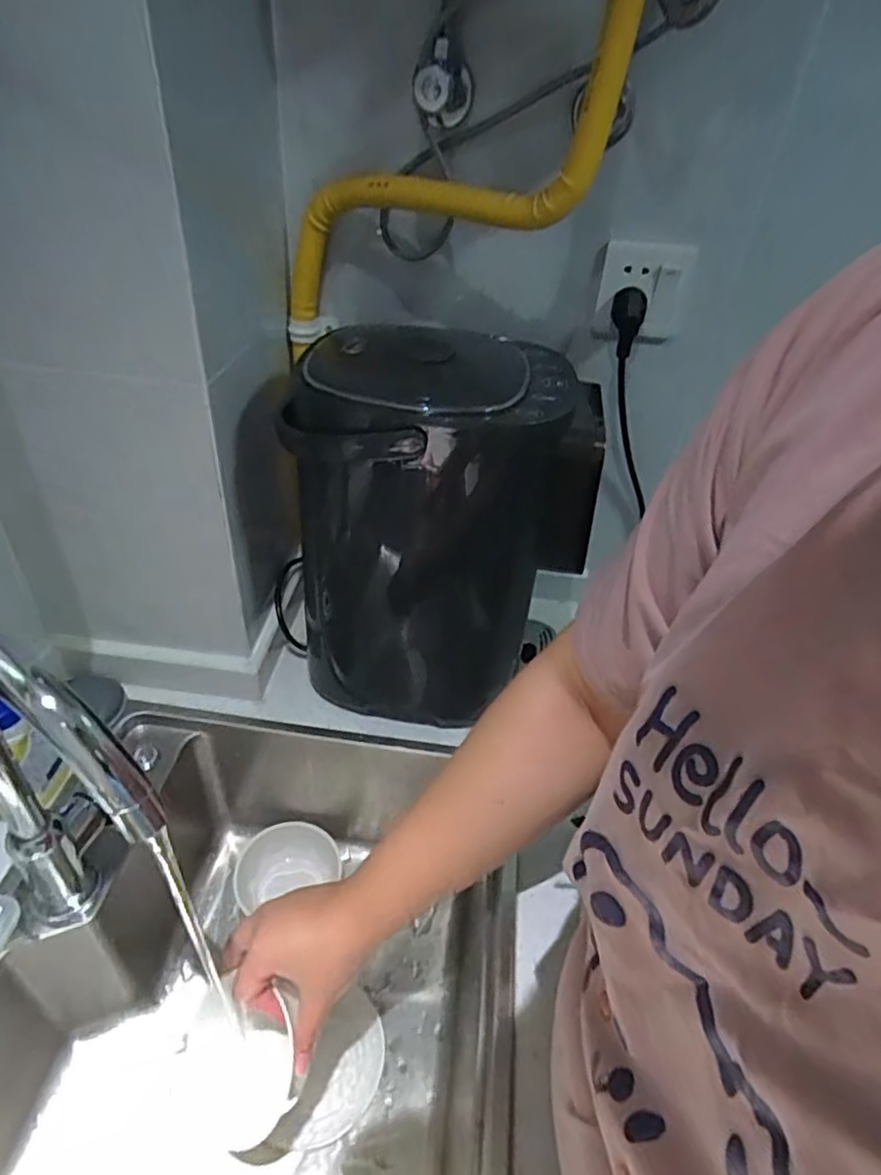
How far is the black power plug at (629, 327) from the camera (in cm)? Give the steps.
Edges: (633, 286), (619, 359)
Physical size ≈ 7.3 cm
Size in the image = √((633 - 619)² + (359 - 286)²) = 74 px
Focal length ≈ 650 px
Depth = focal length · physical size / size in the image = 650 · 7.3 / 74 = 64.1 cm
